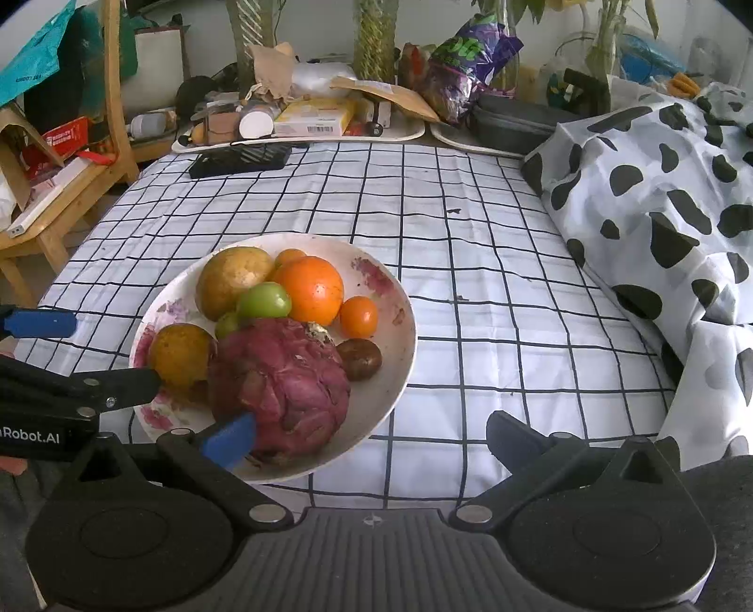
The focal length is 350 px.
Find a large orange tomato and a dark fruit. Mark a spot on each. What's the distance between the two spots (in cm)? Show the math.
Large orange tomato: at (313, 287), depth: about 22.6 cm
Dark fruit: at (360, 358), depth: about 21.7 cm
Difference in the image plane: about 5.4 cm
Depth difference = 22.6 - 21.7 = 0.9 cm
Distance = sqrt(difference in the image plane^2 + depth difference^2) = sqrt(5.4^2 + 0.9^2) = 5.5 cm
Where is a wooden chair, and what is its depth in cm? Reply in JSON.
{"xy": [116, 169], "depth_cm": 69.1}
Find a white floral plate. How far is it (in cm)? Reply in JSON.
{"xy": [396, 330], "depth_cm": 24.1}
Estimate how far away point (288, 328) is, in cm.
17.5
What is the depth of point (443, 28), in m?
0.76
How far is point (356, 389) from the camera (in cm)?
22.4
